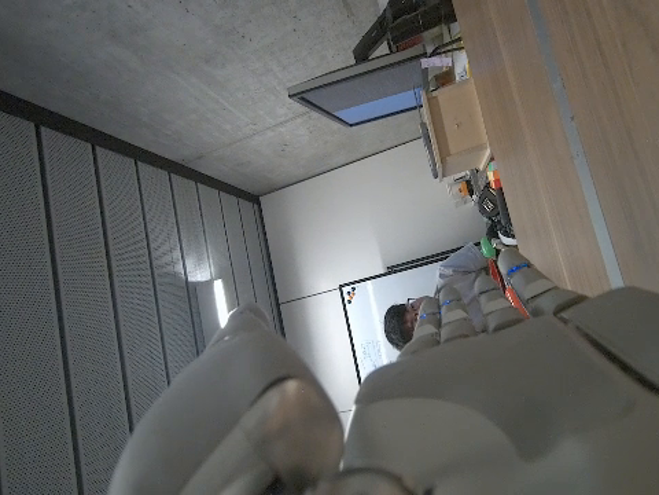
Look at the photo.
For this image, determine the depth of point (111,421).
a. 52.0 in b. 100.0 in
a
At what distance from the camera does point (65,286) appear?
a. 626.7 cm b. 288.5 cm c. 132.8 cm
c
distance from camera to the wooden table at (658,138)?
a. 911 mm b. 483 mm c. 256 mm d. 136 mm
d
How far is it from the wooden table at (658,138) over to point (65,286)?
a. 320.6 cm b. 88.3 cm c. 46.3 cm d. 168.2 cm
d
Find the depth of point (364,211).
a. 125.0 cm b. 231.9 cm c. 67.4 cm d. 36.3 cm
b
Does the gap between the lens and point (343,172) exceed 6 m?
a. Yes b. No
b
